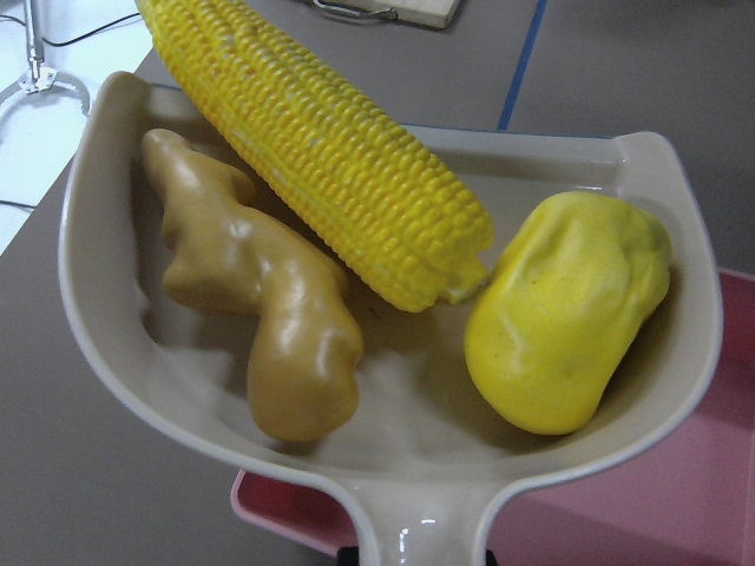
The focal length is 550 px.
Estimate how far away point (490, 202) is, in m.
0.23
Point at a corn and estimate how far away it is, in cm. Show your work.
Location: (368, 188)
Endpoints: (268, 183), (359, 91)
Size in the image = sqrt((359 - 268)**2 + (183 - 91)**2) = 129 px
Physical size ~ 4.4 cm
Distance from the camera = focal length * physical size / size in the image = 550 * 4.4 / 129 = 18.8 cm
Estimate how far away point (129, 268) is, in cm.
20.3
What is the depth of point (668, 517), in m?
0.37
